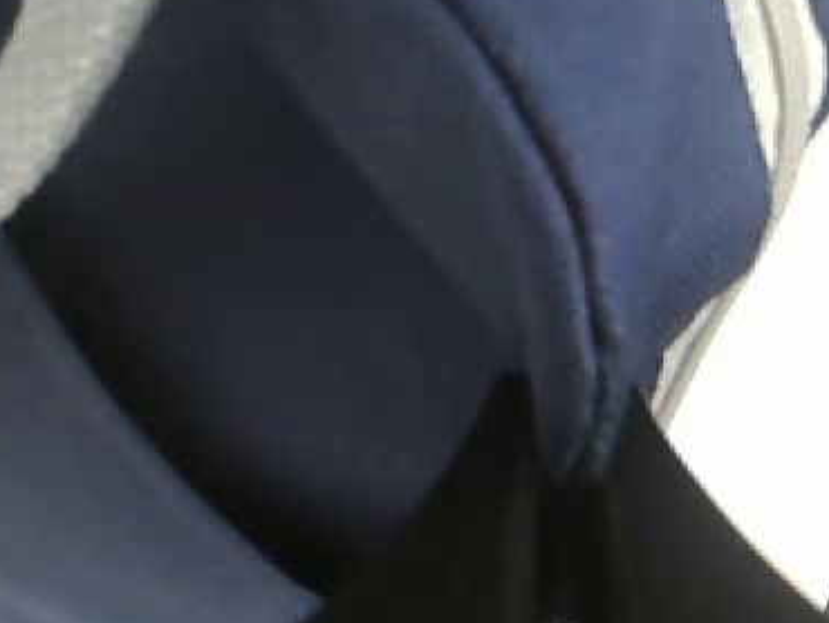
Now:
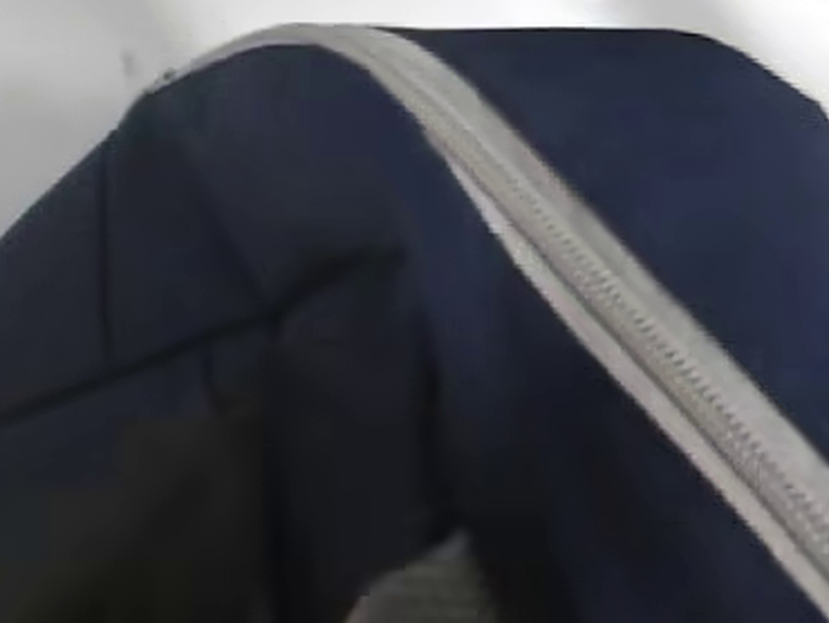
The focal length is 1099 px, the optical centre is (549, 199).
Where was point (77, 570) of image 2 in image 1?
on the gripper
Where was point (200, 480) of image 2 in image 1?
on the gripper
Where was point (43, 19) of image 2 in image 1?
out of view
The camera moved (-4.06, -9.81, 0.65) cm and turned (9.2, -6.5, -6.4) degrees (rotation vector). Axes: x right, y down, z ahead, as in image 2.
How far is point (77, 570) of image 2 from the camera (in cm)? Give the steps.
Same point in image 1: it moves with the camera, so can't triangulate
Depth ≈ 7.7 cm
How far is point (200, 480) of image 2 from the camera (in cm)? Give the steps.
Same point in image 1: it moves with the camera, so can't triangulate
Depth ≈ 9.8 cm
